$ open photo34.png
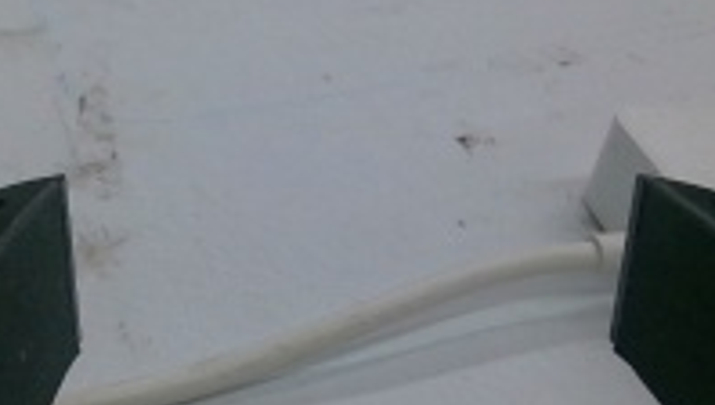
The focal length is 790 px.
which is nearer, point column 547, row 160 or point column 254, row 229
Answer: point column 254, row 229
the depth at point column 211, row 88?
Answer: 10.8 in
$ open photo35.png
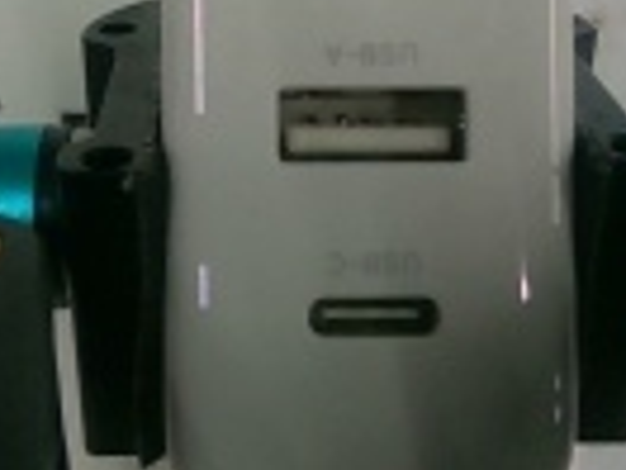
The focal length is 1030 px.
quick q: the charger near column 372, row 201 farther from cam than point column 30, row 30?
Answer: no
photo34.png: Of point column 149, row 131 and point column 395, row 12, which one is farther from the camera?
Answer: point column 395, row 12
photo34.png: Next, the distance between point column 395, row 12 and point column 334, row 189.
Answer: 5.2 in
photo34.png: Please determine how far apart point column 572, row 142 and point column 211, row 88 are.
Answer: 4.9 in
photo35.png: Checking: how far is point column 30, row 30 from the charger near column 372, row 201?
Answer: 1.9 in
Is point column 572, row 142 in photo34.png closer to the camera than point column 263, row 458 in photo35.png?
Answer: no
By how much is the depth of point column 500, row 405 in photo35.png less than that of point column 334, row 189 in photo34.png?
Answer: 5.7 in
